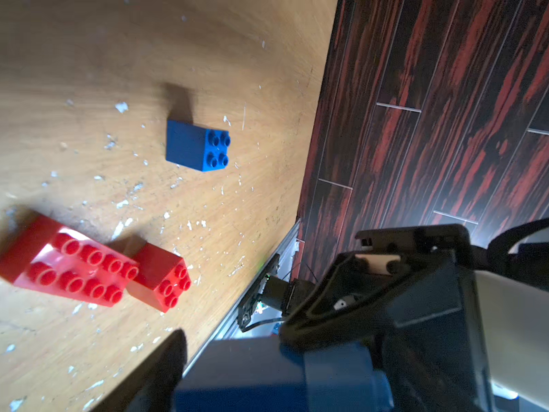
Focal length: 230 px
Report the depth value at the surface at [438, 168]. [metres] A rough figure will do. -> around 0.62 metres
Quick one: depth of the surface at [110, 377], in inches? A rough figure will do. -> around 8 inches
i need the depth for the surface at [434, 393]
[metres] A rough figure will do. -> around 0.06 metres
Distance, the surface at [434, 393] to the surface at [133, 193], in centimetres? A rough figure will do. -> around 20 centimetres
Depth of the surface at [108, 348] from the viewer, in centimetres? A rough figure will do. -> around 20 centimetres
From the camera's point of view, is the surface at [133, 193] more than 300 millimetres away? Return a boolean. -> false
